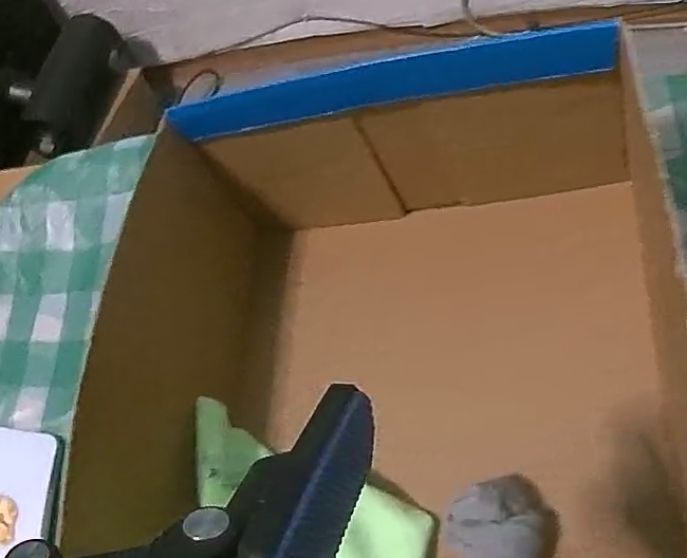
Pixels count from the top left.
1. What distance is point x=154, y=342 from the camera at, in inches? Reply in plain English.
The z-distance from the camera to point x=154, y=342 is 12.1 inches.
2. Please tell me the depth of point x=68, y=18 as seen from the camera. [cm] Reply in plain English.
From the lens, point x=68, y=18 is about 104.7 centimeters away.
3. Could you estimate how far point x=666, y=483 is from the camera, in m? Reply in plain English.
The distance from the camera to point x=666, y=483 is 0.247 meters.
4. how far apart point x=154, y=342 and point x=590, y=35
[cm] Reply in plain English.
A string stretched from point x=154, y=342 to point x=590, y=35 would measure 24.1 centimeters.
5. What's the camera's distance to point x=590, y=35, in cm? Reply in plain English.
From where the picture was taken, point x=590, y=35 is about 23.5 centimeters away.
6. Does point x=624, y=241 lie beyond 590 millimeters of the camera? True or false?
false
